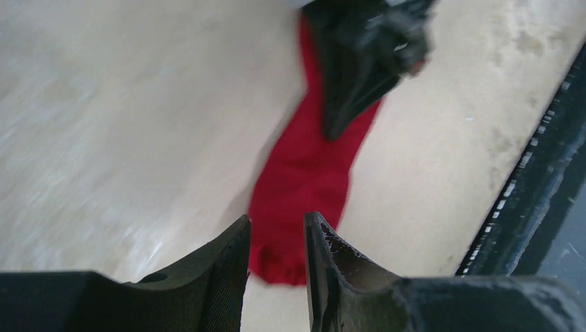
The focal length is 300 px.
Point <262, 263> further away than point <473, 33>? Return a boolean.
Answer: False
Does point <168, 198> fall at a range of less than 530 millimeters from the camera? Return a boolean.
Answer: True
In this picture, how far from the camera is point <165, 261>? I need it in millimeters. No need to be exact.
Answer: 244 millimeters.
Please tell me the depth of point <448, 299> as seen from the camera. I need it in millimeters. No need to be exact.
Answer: 32 millimeters.
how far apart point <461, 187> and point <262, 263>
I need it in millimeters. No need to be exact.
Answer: 245 millimeters.
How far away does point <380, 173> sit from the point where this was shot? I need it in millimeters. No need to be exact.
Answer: 304 millimeters.
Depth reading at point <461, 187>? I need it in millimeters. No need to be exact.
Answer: 342 millimeters.
